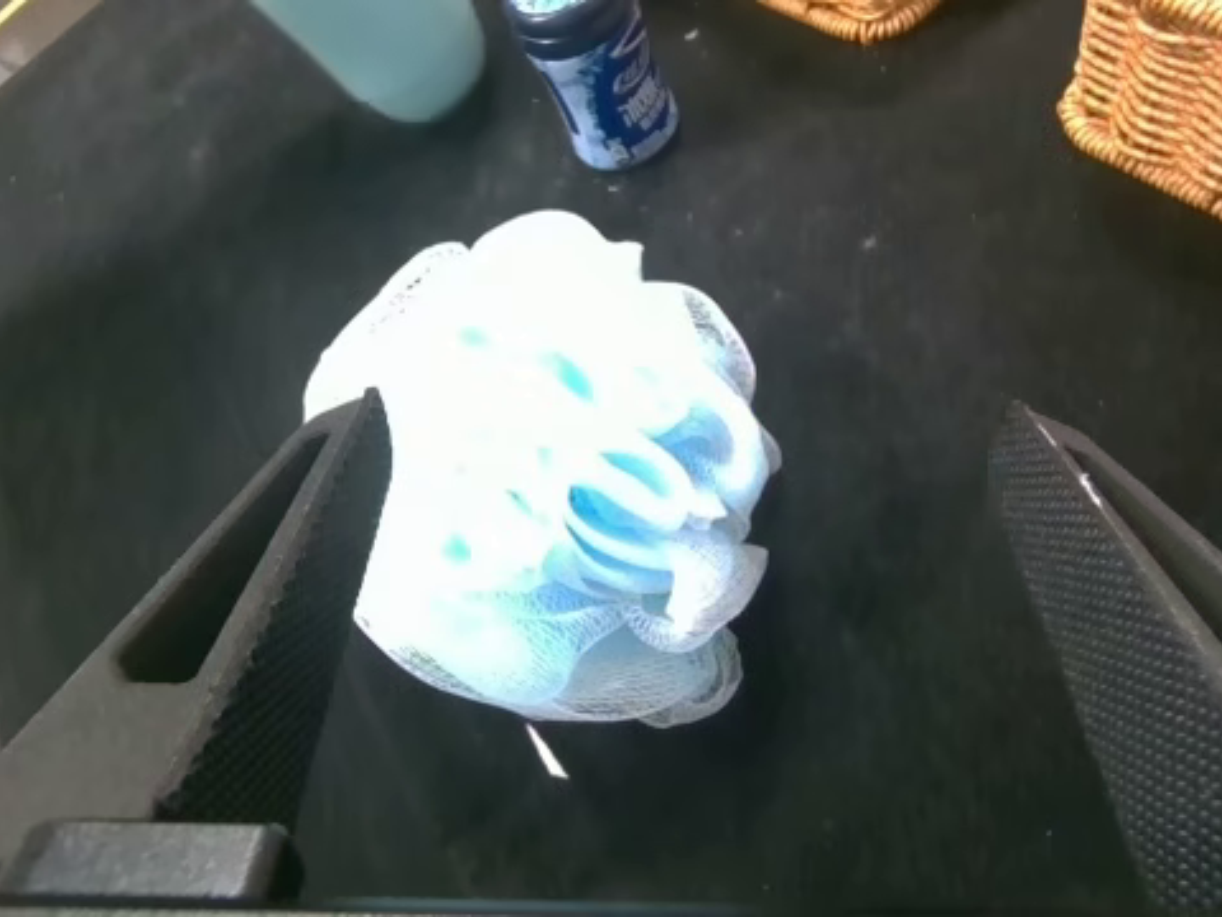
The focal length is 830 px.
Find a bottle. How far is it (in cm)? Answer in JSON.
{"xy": [586, 42], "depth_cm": 30.8}
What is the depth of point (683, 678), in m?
0.216
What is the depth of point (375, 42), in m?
0.350
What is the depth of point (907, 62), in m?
0.334
